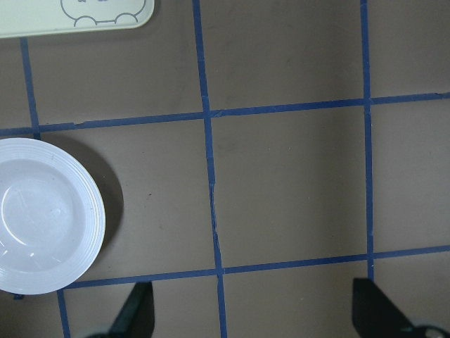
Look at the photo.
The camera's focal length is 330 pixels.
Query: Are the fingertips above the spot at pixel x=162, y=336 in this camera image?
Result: Yes.
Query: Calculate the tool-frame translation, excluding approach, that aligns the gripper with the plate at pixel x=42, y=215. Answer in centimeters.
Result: You'd move 28.2 centimetres to the left and 4.4 centimetres down.
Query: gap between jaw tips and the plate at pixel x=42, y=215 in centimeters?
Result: Distance is 42.3 centimetres.
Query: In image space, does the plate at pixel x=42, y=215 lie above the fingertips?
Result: Yes.
